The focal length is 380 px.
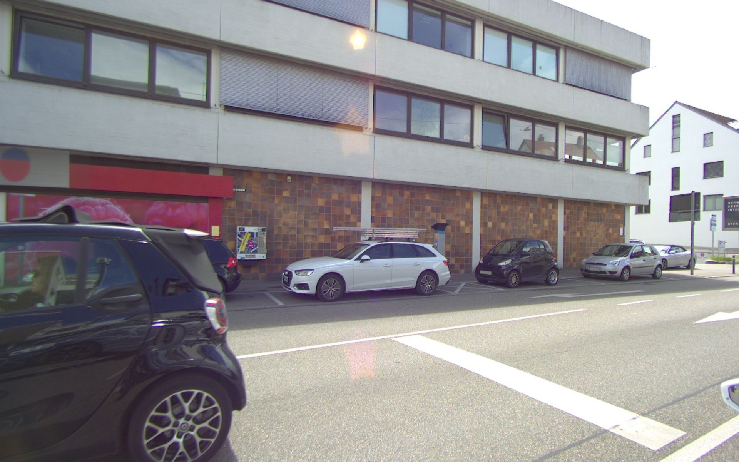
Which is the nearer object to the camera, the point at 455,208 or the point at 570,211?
the point at 455,208

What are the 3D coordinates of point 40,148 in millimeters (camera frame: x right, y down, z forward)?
(-8905, -2210, 10170)

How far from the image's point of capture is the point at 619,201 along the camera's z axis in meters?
20.8

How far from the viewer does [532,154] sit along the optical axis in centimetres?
1795

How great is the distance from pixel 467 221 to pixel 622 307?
27.7 ft

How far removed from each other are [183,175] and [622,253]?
16.3m

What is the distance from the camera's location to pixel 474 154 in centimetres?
1573

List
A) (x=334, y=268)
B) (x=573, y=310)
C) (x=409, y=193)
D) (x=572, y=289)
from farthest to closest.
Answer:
(x=409, y=193) > (x=572, y=289) > (x=334, y=268) > (x=573, y=310)

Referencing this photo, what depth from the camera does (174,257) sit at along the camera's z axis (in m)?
2.74

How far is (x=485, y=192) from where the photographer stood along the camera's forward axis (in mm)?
16726

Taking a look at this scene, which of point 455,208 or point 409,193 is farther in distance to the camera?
point 455,208

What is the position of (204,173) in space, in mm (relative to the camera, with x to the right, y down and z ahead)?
(-5150, -1780, 11596)

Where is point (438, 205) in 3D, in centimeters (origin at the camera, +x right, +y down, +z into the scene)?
(275, -110, 1564)

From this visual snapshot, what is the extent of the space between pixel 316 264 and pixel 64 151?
780 cm

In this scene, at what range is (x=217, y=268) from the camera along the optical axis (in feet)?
8.36

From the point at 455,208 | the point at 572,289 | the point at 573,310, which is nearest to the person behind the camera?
the point at 573,310

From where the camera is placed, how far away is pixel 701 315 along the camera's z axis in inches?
291

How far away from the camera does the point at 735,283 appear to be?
13416mm

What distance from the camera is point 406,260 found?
33.1 feet

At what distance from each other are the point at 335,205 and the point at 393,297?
5.05 meters

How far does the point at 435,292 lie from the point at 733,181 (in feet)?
143

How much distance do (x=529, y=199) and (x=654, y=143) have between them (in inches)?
1454

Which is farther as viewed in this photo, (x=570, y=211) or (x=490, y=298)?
(x=570, y=211)
